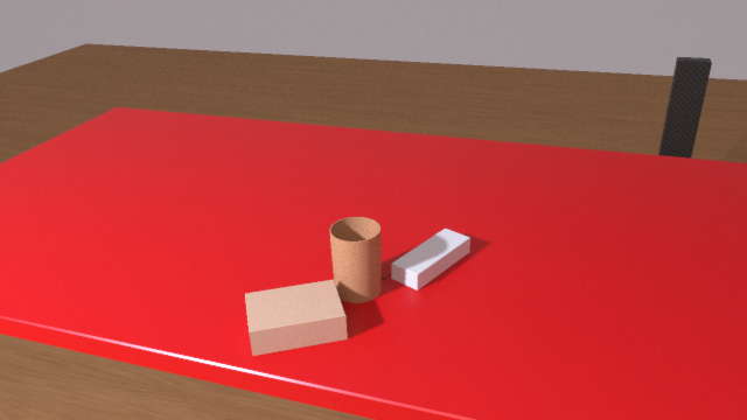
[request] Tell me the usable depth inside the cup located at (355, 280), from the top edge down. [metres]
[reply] 0.081
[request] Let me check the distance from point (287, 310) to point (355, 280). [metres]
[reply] 0.092
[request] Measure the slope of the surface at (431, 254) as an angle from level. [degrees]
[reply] 1
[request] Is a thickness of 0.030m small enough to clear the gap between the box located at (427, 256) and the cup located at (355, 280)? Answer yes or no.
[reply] No.
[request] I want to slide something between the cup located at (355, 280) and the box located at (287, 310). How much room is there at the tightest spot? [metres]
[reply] 0.008
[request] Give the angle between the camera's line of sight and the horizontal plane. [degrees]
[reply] 28
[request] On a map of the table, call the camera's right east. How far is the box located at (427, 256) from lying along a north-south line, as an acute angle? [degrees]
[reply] 42
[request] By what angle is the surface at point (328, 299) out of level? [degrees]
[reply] 0
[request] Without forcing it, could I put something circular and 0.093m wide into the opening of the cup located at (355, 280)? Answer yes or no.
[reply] No.
